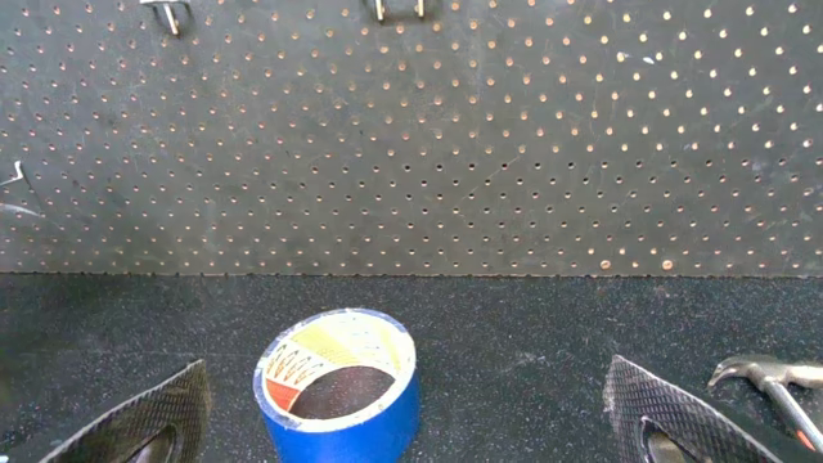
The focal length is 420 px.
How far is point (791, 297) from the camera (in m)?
0.33
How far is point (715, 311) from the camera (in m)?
0.32
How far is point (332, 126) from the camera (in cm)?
32.9
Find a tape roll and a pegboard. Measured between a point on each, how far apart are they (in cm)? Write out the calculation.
Tape roll: pixel (336, 372), depth: about 29.7 cm
Pegboard: pixel (518, 136), depth: about 31.8 cm
Gap across the image: about 21.8 cm
Depth gap = 31.8 - 29.7 = 2.1 cm
Straight-line distance = sqrt(gap across the image^2 + depth gap^2) = sqrt(21.8^2 + 2.1^2) = 21.9 cm
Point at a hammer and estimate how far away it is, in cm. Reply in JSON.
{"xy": [767, 372], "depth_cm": 26.2}
